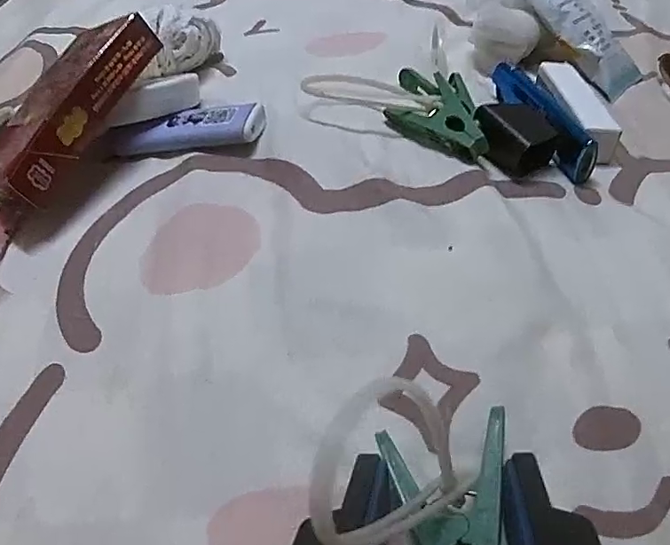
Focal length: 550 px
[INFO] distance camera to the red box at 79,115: 0.198 m
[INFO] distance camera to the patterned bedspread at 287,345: 0.157 m
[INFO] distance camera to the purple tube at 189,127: 0.226 m
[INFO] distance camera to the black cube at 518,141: 0.204 m
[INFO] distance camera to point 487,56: 0.274 m
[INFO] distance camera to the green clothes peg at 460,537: 0.109 m
